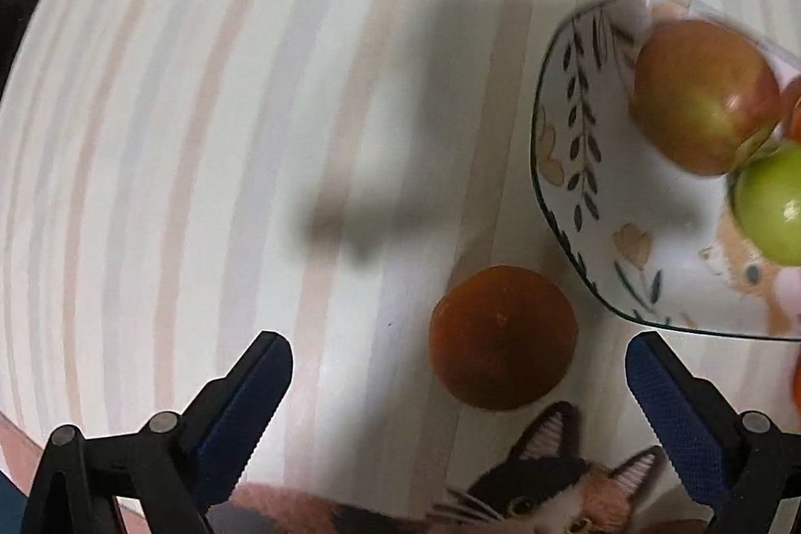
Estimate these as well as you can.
How far into the scene is the green apple located at (782, 196), counting from the camera (centimetres)? Round it. Number only.
14

Estimate, in the real 3D scene, the distance from the green apple located at (782, 196) to the leaf-patterned plate located at (647, 232). In centimetres, please. Round it. Number only.
7

How far away from the viewer does the large reddish-green fruit located at (707, 92) sit (centimetres)? Round it. Number only.
12

Would you mind estimating how wide the brown round fruit located at (504, 329) is (centimetres)? Round it. Number only.
5

